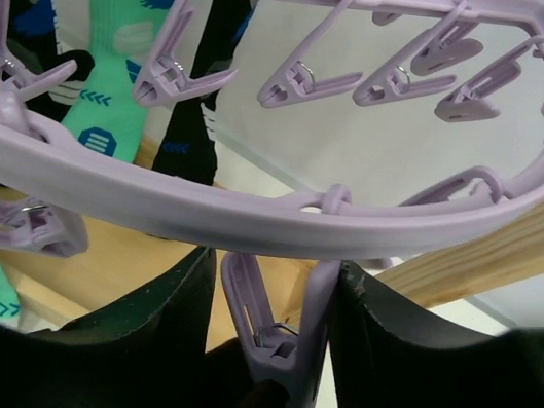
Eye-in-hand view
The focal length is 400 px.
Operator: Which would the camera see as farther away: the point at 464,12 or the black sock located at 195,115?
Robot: The black sock located at 195,115
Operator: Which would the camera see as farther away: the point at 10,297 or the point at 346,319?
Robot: The point at 10,297
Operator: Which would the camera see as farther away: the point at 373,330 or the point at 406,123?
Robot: The point at 406,123
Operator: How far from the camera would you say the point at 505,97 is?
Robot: 47.2 centimeters
